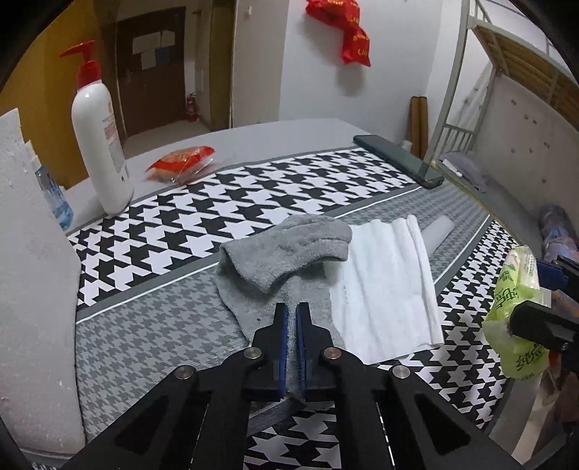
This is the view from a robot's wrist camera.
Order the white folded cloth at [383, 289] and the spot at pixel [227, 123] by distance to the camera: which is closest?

white folded cloth at [383, 289]

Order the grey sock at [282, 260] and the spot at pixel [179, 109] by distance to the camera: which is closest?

grey sock at [282, 260]

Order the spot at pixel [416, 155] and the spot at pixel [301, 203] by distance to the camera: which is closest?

spot at pixel [301, 203]

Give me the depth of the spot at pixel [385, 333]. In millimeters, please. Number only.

129

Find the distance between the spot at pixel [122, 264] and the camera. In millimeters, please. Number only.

148

